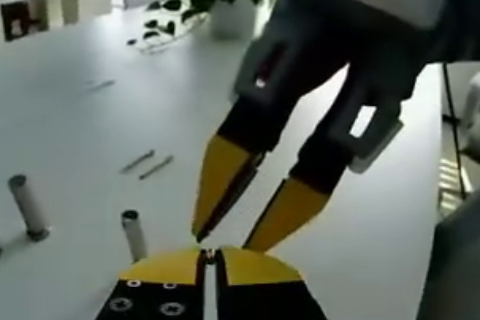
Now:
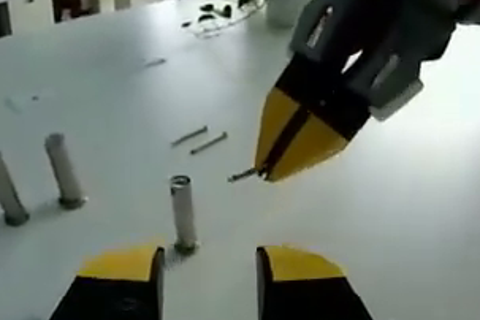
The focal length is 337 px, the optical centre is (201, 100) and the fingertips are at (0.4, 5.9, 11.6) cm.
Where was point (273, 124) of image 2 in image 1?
[217, 178]
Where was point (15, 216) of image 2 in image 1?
out of view
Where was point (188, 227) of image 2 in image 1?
[140, 253]
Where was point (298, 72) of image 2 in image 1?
[245, 117]
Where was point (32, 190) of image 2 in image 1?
[2, 227]
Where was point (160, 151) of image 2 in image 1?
[112, 178]
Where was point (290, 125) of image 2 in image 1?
[237, 180]
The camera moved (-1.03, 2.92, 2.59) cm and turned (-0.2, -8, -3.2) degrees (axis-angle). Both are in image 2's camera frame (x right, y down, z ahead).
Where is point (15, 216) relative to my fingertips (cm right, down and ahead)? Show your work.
In image 1: out of view, so can't triangulate
Estimated depth ~ 23.9 cm
Right of the camera ~ -15.7 cm
Down from the camera ~ 9.7 cm
Offset = (right, down, depth) - fingertips = (-15.7, 9.7, 23.9) - (0.4, 5.9, 11.6) = (-16.1, 3.8, 12.3) cm
Would the fingertips close on that exact spot? no
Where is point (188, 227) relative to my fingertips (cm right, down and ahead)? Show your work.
In image 1: (140, 253)
Lens distortion: too large to triangulate
Estimated depth ~ 21.6 cm
Right of the camera ~ -0.9 cm
Down from the camera ~ 8.6 cm
Offset = (right, down, depth) - fingertips = (-0.9, 8.6, 21.6) - (0.4, 5.9, 11.6) = (-1.3, 2.7, 10.0) cm
Would the fingertips close on that exact spot? no
